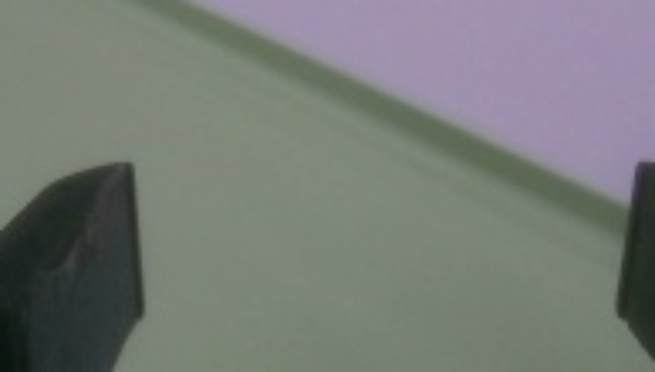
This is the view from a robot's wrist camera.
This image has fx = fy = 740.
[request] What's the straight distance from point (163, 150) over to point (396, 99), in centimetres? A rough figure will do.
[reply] 9 cm
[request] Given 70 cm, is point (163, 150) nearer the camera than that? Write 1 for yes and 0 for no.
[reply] 1
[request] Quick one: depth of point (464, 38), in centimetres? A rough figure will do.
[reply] 32 cm
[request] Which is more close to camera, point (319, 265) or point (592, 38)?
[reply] point (319, 265)
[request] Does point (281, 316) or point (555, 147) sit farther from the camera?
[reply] point (555, 147)
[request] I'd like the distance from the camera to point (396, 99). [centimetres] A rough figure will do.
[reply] 27 cm
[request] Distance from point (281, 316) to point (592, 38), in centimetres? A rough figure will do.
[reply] 19 cm
